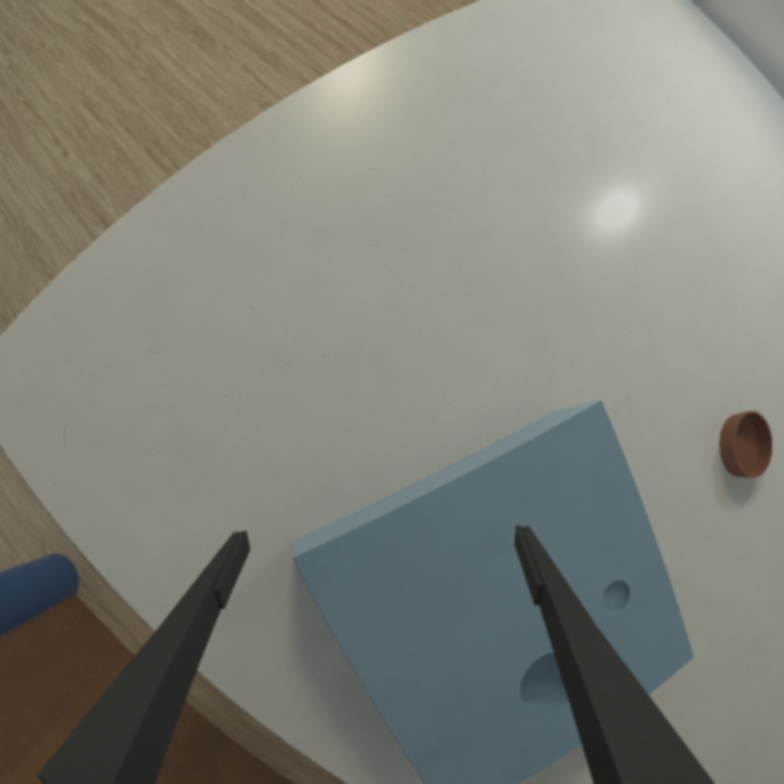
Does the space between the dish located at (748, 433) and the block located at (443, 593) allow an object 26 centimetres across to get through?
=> No
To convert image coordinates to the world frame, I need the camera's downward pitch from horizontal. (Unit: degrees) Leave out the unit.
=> 77
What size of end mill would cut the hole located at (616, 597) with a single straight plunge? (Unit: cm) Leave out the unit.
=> 2
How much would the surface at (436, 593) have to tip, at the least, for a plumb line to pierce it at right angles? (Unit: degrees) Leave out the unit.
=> 0
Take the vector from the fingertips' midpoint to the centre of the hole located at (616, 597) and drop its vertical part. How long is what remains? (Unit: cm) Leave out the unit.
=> 15
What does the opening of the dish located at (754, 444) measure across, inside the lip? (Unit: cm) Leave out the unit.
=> 5
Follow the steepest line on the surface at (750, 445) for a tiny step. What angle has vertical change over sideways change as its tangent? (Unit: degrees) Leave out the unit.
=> 1
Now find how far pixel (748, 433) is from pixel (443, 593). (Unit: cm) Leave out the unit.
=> 29
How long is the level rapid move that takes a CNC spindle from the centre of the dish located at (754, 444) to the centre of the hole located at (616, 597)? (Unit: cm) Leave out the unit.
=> 19
